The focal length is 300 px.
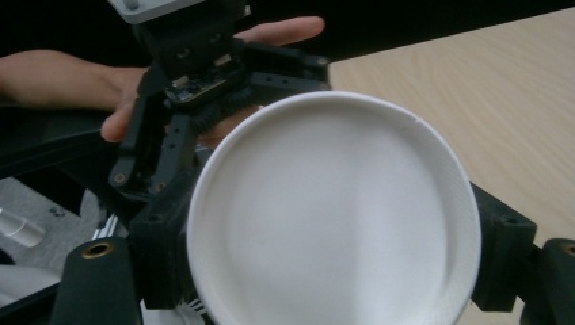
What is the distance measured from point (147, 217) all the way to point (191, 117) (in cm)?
10.7

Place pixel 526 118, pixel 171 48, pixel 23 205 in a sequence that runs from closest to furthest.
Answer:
1. pixel 171 48
2. pixel 526 118
3. pixel 23 205

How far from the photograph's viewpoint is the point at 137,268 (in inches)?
2.58

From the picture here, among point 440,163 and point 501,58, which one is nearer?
point 440,163

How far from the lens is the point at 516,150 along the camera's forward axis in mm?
263

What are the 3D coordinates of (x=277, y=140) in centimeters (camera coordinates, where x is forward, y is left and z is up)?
(7.4, 0.2, 0.6)

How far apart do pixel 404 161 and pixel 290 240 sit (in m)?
0.04

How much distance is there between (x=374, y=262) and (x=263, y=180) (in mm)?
35

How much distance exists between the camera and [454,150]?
27.6 centimetres

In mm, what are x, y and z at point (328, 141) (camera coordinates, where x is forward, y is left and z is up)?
(74, -11, 5)

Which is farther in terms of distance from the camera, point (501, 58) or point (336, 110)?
point (501, 58)

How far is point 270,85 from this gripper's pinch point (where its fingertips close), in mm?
81

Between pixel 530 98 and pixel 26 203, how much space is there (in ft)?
5.72

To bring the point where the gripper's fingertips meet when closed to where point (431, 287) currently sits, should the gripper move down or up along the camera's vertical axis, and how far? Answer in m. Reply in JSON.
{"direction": "down", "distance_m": 0.024}

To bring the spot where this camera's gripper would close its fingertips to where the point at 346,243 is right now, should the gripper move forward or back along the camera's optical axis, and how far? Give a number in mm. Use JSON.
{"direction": "back", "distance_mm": 38}

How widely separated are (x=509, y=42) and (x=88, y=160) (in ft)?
1.78

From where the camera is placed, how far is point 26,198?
52.02 inches

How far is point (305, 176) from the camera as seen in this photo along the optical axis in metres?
0.07

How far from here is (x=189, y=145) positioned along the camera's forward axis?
0.16 metres

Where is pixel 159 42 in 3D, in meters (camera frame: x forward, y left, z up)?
(0.130, 0.056, 0.053)

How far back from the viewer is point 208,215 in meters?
0.07

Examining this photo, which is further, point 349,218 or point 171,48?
point 171,48

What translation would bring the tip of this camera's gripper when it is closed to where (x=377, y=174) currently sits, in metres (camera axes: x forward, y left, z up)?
(-0.038, -0.014, 0.004)

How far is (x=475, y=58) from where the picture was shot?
0.36 meters

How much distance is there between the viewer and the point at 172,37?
0.432 ft

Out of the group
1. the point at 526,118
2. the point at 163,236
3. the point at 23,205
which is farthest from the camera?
the point at 23,205
